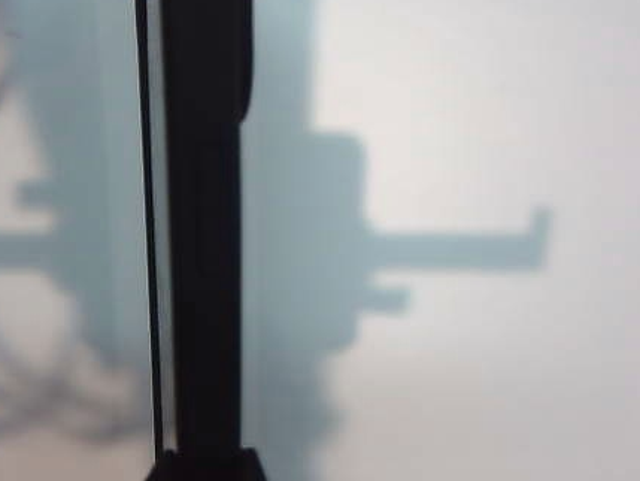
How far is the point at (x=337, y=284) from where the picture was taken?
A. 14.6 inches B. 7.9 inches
B. 7.9 inches
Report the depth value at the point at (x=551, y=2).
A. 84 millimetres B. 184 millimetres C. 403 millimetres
B. 184 millimetres
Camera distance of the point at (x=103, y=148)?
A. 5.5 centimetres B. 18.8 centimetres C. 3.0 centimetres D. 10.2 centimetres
B. 18.8 centimetres
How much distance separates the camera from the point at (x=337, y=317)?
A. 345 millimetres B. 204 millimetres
B. 204 millimetres
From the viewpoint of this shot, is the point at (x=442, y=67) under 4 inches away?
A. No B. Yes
A. No
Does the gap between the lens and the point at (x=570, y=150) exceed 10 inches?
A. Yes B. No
B. No
